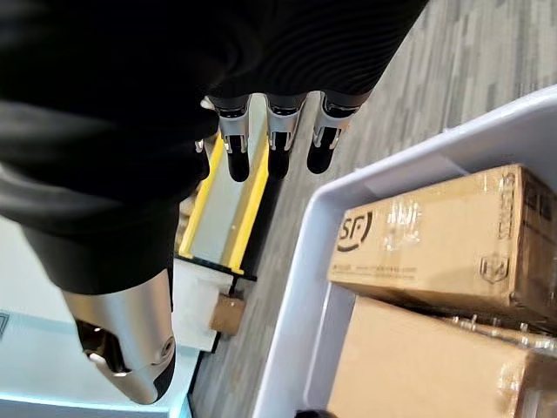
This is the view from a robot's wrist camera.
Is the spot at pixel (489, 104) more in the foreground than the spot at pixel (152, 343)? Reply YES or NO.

NO

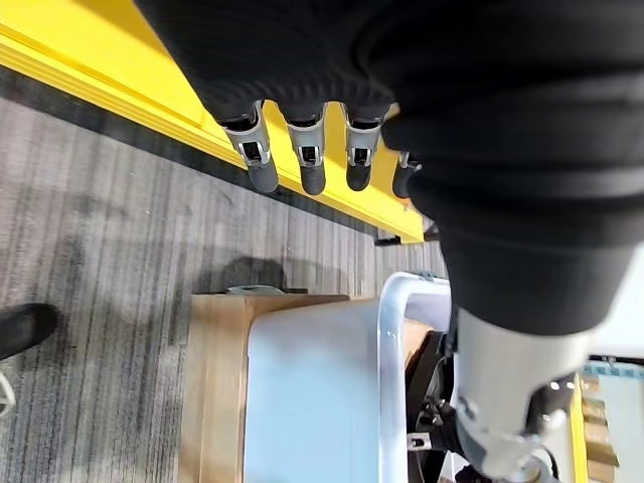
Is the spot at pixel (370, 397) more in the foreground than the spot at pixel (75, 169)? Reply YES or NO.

YES

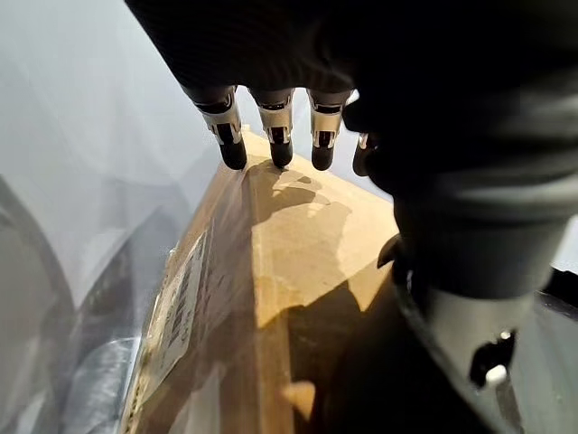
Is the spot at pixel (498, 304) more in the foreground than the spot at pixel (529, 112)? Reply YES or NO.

NO

